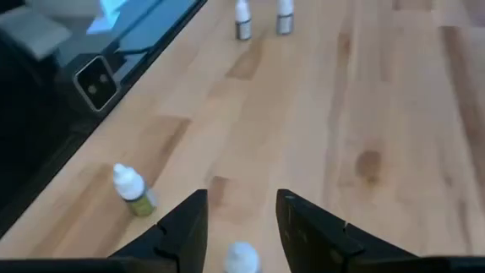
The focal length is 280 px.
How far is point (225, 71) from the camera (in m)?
0.317
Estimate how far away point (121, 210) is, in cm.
21.5
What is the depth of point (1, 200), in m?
0.236
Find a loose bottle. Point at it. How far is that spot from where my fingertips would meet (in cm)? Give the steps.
Where the fingertips would meet: at (246, 199), depth ~ 10.9 cm
Loose bottle: at (239, 266), depth ~ 13.4 cm
Ahead = object depth - fingertip depth = 13.4 - 10.9 = 2.5 cm
Right of the fingertips ~ -0.1 cm
Down from the fingertips ~ 3.7 cm
Straight-line distance = sqrt(ahead**2 + right**2 + down**2) = sqrt(2.5**2 + (-0.1)**2 + 3.7**2) = 4.5 cm
